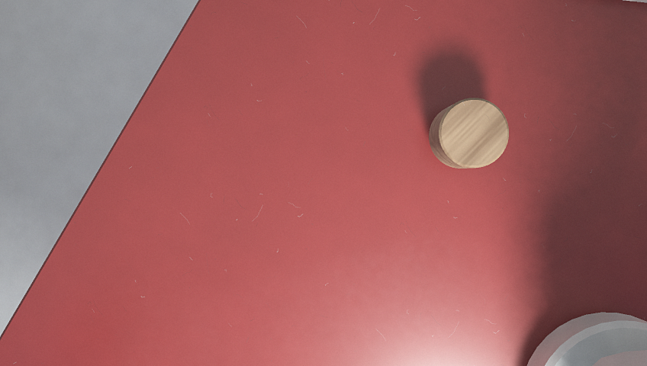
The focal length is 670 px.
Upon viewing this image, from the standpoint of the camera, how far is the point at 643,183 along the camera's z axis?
481mm

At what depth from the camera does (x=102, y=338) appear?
483 mm

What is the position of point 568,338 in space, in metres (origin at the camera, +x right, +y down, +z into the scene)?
(0.165, 0.105, 0.451)

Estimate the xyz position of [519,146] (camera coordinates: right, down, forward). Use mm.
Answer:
(140, -26, 480)

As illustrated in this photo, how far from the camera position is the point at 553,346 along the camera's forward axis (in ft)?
1.504

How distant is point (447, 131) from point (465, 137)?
0.47 inches

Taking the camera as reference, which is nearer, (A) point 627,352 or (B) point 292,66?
(A) point 627,352

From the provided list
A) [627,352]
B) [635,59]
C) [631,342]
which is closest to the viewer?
[627,352]

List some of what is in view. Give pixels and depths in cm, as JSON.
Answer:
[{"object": "cylinder", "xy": [469, 133], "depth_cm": 43.5}]

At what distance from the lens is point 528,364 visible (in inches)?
18.77

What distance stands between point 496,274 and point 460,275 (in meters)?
0.026

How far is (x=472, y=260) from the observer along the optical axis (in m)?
0.482

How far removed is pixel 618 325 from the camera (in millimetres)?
448

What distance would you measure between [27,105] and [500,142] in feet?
3.518

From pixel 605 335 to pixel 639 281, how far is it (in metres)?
0.060

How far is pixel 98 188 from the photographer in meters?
0.482

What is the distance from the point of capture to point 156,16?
1.260m

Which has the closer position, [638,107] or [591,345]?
[591,345]
